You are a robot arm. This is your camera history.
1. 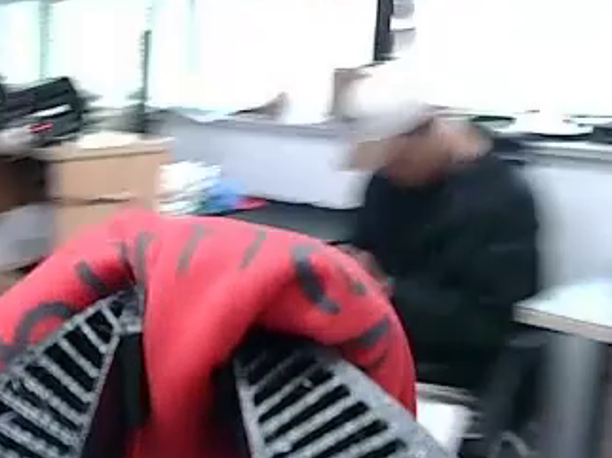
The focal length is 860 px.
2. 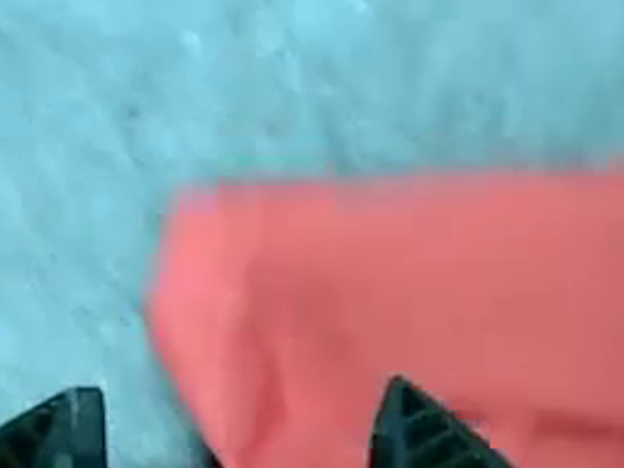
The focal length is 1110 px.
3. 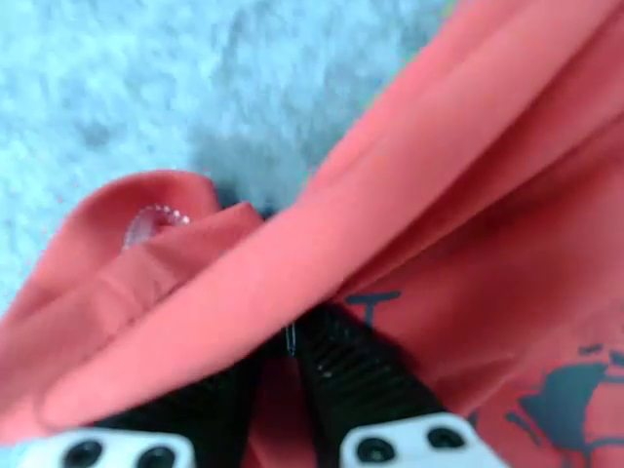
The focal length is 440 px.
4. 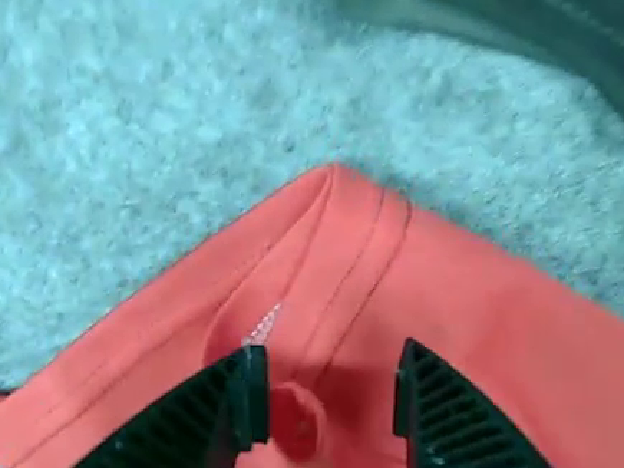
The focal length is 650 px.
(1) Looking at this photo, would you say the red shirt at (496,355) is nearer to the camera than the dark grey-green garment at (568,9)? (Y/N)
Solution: N
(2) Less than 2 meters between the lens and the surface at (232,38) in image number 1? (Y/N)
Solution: N
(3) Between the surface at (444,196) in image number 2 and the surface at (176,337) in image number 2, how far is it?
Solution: ~0.05 meters
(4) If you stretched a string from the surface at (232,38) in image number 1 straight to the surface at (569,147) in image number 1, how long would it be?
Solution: roughly 1.11 meters
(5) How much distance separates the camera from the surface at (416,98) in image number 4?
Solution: Approximately 0.14 meters.
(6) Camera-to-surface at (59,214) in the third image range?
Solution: It's 0.12 meters away.
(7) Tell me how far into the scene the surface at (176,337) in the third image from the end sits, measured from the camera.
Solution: The camera is 0.19 meters from the surface at (176,337) in the third image from the end.
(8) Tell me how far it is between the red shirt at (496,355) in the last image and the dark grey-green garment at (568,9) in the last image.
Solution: About 0.08 meters, straight-line.
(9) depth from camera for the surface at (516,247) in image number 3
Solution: The surface at (516,247) in image number 3 sits about 0.10 meters away.
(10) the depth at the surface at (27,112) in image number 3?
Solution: Its depth is about 0.11 meters.
